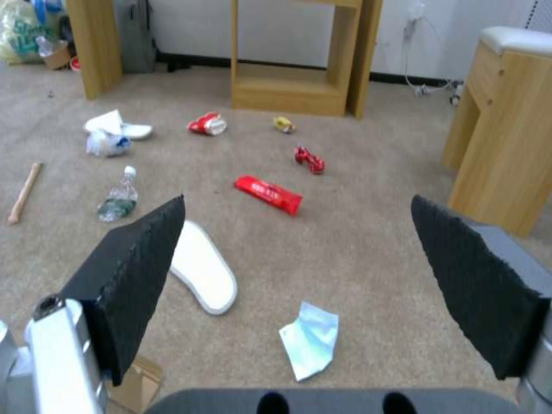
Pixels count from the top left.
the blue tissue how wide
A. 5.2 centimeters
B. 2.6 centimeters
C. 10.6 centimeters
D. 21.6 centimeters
C.

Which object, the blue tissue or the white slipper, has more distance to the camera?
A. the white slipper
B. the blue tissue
A.

